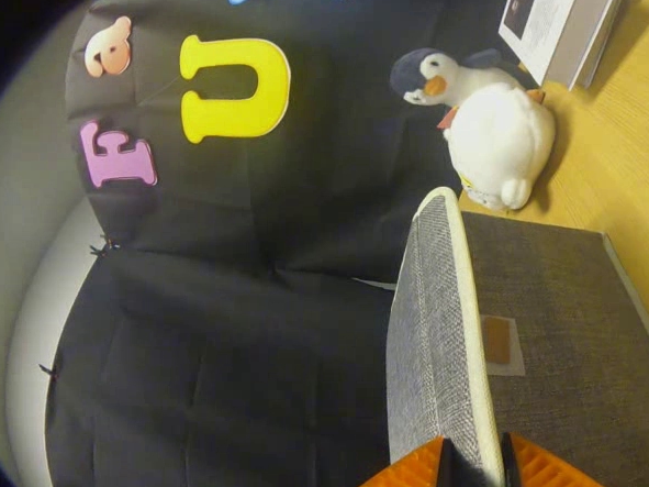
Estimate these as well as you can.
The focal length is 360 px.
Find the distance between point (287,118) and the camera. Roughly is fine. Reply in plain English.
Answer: 82 centimetres or so.
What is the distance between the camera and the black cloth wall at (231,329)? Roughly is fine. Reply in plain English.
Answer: 100 centimetres or so.
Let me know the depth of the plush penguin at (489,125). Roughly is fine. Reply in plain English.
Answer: It's 38 centimetres away.
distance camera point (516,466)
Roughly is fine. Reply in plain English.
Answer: 9 centimetres or so.
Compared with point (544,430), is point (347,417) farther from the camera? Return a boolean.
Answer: true
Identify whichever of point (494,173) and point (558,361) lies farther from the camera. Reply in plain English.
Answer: Point (494,173).
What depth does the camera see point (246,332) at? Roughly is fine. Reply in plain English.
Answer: Around 99 centimetres.
